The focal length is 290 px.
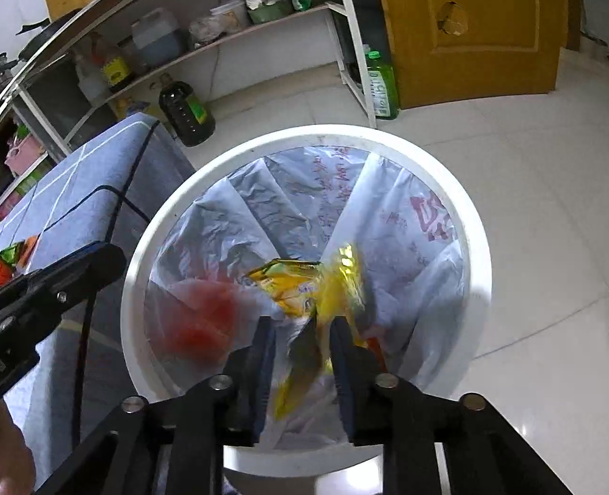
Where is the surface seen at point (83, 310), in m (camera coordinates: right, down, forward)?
(-0.172, 0.048, 0.175)

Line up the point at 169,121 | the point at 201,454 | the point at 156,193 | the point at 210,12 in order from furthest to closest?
1. the point at 169,121
2. the point at 210,12
3. the point at 156,193
4. the point at 201,454

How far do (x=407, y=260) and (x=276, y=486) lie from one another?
461 millimetres

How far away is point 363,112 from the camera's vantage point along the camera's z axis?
3.062 ft

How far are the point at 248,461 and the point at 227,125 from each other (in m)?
1.226

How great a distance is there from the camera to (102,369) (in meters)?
0.169

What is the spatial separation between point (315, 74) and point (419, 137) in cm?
58.3

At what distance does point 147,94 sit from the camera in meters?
0.953

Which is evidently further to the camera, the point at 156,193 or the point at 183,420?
the point at 156,193

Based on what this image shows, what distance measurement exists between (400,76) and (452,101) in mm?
238

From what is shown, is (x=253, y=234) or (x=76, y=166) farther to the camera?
(x=76, y=166)

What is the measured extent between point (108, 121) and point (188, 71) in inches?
16.78

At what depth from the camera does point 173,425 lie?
0.060 meters

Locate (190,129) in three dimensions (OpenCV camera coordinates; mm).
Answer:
(-463, -487, 1059)

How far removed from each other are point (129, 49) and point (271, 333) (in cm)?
119.5

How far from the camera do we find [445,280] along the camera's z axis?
0.553ft

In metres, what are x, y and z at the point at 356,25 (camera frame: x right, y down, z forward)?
(0.138, -0.576, 0.587)

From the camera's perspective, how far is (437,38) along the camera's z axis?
67.3cm

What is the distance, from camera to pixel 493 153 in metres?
0.691

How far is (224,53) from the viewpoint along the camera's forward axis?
959mm

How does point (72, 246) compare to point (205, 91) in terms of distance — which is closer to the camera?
point (72, 246)

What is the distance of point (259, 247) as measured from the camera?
11.55 inches

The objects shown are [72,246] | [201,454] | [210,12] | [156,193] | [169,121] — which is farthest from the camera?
[169,121]
